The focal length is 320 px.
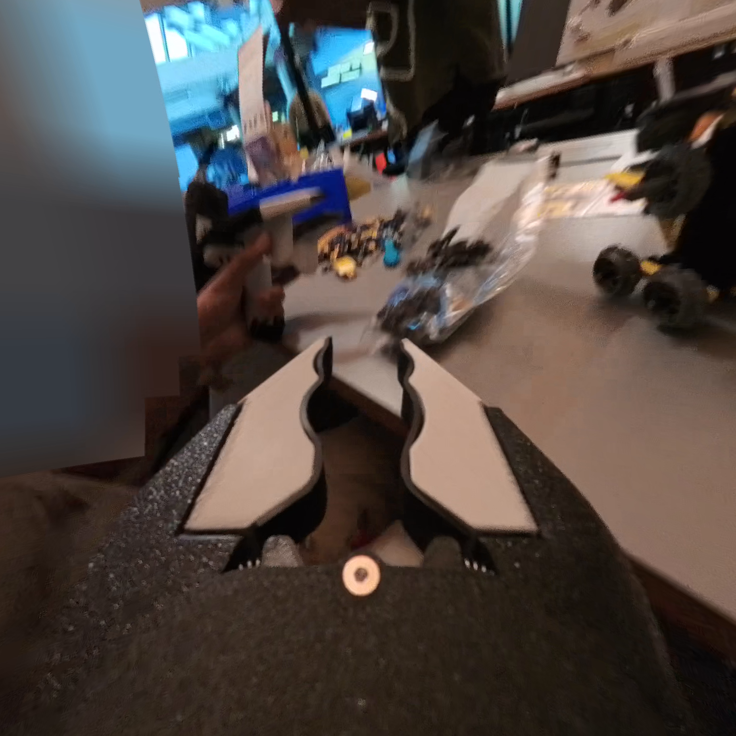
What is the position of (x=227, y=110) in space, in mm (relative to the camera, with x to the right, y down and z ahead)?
(-2016, -3689, 4645)

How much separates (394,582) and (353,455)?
0.171 metres

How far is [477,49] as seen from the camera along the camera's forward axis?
2.671 ft

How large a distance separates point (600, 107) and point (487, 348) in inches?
87.45

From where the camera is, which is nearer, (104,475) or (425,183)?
(104,475)

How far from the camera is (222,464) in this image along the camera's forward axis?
7.5 centimetres

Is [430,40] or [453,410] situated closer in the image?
[453,410]

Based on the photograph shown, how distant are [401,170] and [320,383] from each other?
1055 millimetres

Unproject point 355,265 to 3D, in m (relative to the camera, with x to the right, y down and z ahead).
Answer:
(-0.019, -0.151, 0.476)

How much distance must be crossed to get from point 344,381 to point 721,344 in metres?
0.248

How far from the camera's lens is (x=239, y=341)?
34.8 cm

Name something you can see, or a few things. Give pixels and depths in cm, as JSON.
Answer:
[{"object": "blue bin", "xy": [333, 190], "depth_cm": 65.8}, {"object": "wheeled model", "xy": [663, 279], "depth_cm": 19.8}]

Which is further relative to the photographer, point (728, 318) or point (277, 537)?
point (728, 318)

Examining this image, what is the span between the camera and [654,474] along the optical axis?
0.149 metres

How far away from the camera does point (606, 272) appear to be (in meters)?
0.244

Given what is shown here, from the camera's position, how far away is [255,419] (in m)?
0.089

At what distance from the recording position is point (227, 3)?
4.571m

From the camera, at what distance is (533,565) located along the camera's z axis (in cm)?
5.7
